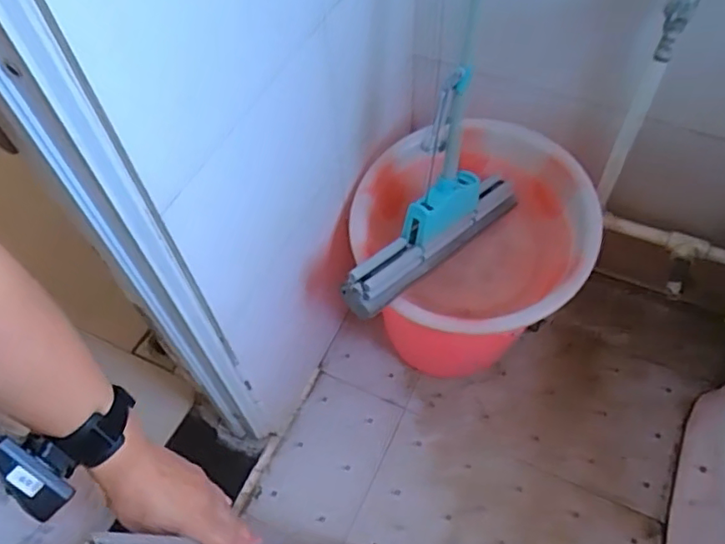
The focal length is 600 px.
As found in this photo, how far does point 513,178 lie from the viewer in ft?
3.428

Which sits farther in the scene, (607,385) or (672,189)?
(607,385)

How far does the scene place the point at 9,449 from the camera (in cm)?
43.2

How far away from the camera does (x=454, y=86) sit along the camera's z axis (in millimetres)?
782

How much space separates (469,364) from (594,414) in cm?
25.3

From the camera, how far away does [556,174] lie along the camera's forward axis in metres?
1.008

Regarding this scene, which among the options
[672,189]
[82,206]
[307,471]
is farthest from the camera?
[307,471]

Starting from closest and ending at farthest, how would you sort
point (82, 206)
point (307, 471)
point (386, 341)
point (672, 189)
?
point (82, 206) < point (672, 189) < point (307, 471) < point (386, 341)

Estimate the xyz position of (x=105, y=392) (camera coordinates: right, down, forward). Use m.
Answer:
(-0.193, 0.090, 0.448)

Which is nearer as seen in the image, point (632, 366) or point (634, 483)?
point (634, 483)

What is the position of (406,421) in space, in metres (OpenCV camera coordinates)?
(0.085, 0.288, 1.147)

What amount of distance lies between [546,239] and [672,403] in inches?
15.38

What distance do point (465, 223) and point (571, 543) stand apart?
1.885ft

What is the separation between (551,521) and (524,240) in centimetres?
49.0

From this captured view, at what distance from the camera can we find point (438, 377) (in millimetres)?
1187

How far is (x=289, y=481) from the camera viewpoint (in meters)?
1.086

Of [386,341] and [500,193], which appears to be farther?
[386,341]

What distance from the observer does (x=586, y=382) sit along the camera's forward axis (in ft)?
3.871

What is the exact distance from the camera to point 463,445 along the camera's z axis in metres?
1.112

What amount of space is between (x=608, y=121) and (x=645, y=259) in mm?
269

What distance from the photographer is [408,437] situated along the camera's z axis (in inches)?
44.37

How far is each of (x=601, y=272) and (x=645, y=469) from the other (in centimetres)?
37.5

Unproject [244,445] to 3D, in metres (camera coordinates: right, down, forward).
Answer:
(-0.220, 0.322, 1.107)
